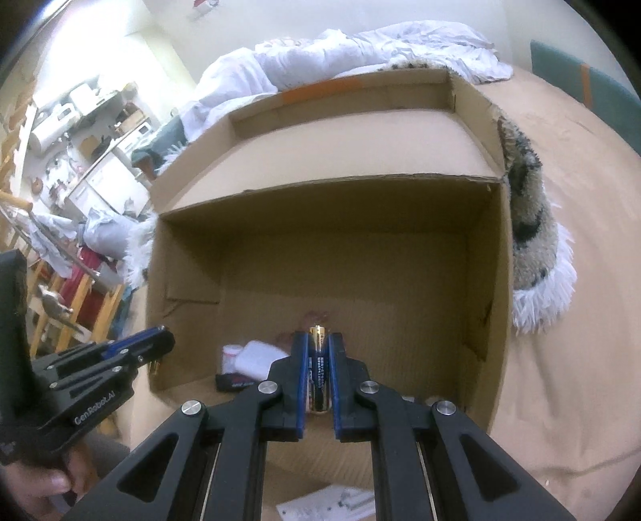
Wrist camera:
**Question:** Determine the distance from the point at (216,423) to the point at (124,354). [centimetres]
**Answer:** 11.4 centimetres.

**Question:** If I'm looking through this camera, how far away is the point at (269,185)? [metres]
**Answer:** 0.148 metres.

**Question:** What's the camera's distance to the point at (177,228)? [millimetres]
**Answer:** 224 millimetres.

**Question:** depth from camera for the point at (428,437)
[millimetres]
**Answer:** 58 millimetres.

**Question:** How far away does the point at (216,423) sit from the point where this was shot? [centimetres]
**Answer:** 6.1 centimetres.

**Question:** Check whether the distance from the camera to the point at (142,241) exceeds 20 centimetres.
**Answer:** Yep.

